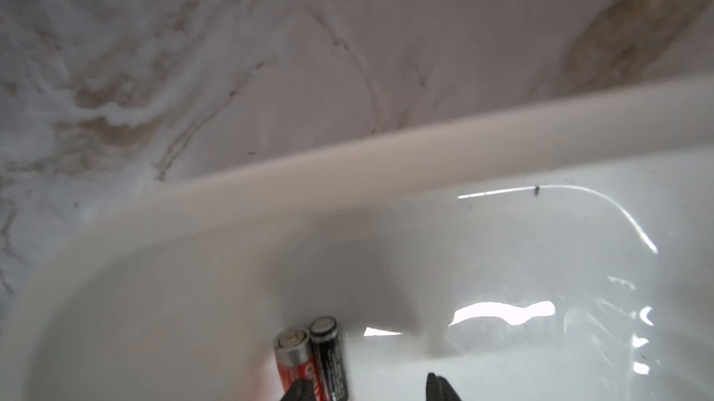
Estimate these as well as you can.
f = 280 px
In the pointing direction, the distance still to close between the jaws and the red cylindrical battery at column 295, row 359 is 1.0 cm.
In the left-right direction, the black cylindrical battery at column 332, row 362 is displaced from the claw by 1.5 cm left.
The lateral and vertical move bringing the gripper in line with the red cylindrical battery at column 295, row 359 is 2.8 cm left and 0.4 cm up.
In the pointing direction, the distance still to close between the jaws and the black cylindrical battery at column 332, row 362 is 1.1 cm.
In the wrist camera image, the vertical offset of the black cylindrical battery at column 332, row 362 from the gripper's pointing line is 0.1 cm up.
